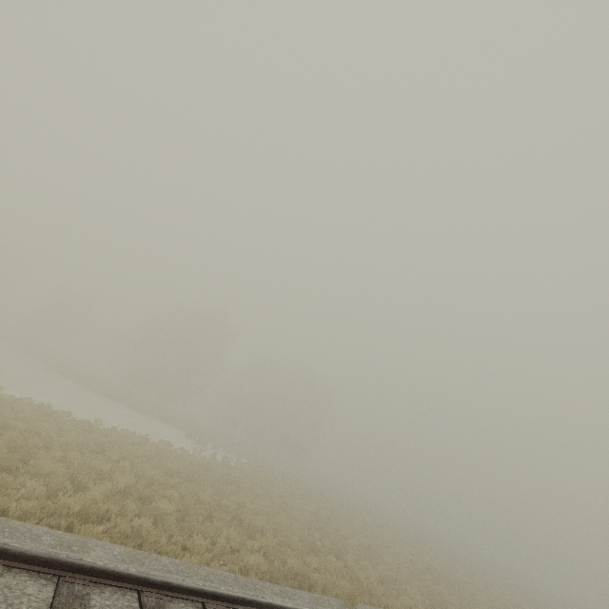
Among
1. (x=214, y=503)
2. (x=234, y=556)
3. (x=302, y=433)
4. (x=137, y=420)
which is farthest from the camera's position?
(x=302, y=433)

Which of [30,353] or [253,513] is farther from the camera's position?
[30,353]

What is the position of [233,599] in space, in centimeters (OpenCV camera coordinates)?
(-136, 565, 584)

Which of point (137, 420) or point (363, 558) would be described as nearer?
point (363, 558)

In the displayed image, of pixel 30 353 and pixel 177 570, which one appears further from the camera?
pixel 30 353

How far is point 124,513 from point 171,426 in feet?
101

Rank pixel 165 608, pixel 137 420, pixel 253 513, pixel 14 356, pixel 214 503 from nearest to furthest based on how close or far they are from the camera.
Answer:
pixel 165 608 < pixel 214 503 < pixel 253 513 < pixel 137 420 < pixel 14 356

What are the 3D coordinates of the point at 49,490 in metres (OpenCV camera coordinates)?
(-6.72, 4.91, 8.04)

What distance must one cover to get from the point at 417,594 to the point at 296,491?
46.5 ft

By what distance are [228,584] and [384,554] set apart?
15.8 metres

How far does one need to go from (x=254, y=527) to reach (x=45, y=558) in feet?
28.9

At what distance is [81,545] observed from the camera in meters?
5.90

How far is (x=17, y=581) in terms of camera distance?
4.22m

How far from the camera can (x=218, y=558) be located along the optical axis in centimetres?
848

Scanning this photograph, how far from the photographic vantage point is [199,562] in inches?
306

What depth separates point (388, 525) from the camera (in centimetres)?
3138
